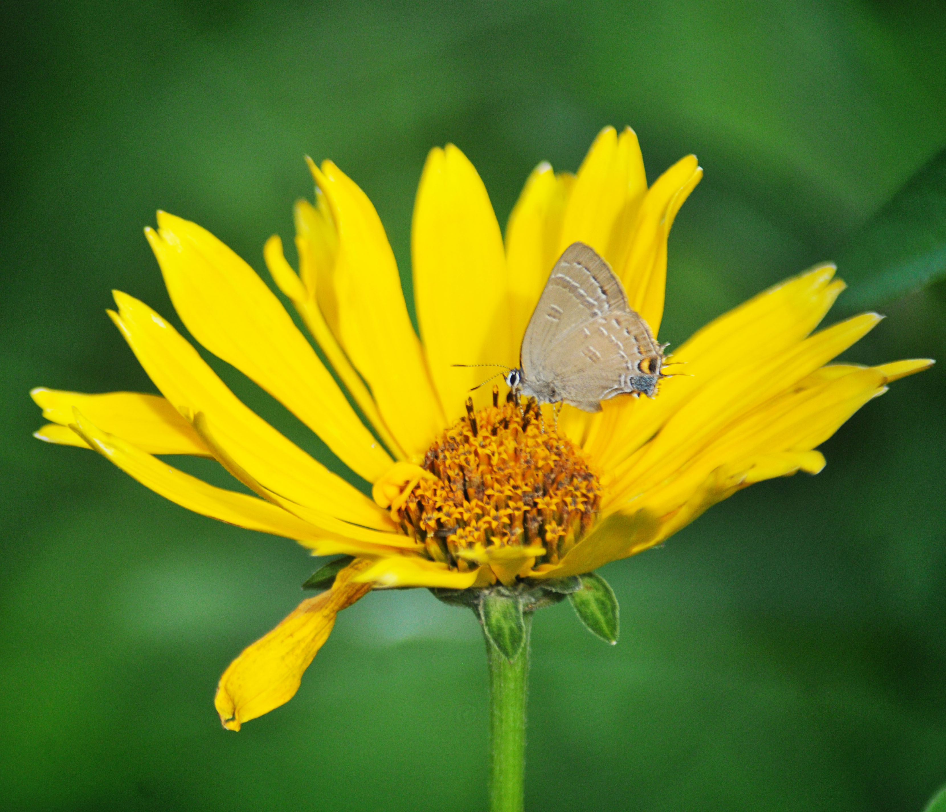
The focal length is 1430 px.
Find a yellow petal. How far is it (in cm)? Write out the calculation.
Position in the image: (223, 499)
Opposite edges: (76, 430), (391, 553)
Span in pixels = sqrt((391 - 76)^2 + (553 - 430)^2) = 338 px
True span: about 3.1 cm
Depth = focal length * true span / span in pixels = 1430 * 3.1 / 338 = 13.1 cm
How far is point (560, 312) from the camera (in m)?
0.150
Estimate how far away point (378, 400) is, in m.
0.166
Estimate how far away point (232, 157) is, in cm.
18.7
